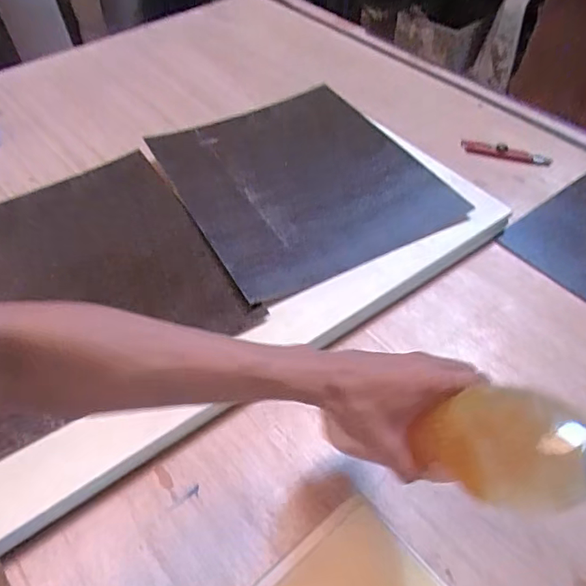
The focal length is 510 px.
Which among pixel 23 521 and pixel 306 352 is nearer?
pixel 306 352

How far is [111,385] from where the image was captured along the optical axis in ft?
1.160

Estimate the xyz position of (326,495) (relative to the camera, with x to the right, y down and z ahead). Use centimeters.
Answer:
(3.9, 23.4, 59.0)

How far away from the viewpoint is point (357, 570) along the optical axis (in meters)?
0.493

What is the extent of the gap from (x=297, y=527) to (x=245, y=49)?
1160 millimetres

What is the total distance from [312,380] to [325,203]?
51.1 centimetres

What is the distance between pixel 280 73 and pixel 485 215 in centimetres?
76.4

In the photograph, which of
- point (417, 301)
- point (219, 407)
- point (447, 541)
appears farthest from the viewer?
point (417, 301)

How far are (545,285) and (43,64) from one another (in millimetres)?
1230

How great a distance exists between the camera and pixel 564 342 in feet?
2.369

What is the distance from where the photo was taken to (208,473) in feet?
1.994

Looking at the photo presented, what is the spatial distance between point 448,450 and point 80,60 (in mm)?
1281

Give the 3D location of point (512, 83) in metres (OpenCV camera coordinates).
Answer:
(0.882, -0.840, 2.049)

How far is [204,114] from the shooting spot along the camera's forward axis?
1185mm

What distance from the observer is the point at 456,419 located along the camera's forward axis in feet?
1.211

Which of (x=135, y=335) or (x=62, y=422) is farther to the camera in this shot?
(x=62, y=422)

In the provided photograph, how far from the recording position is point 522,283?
2.594 feet

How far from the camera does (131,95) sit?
1.221 m

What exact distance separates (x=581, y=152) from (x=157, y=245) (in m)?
0.802

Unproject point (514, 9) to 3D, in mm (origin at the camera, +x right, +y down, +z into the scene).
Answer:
(785, -1004, 1808)

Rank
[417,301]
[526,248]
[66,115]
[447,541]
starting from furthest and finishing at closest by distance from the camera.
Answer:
[66,115] > [526,248] > [417,301] > [447,541]

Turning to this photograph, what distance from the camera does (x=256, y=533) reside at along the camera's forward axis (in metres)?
0.569
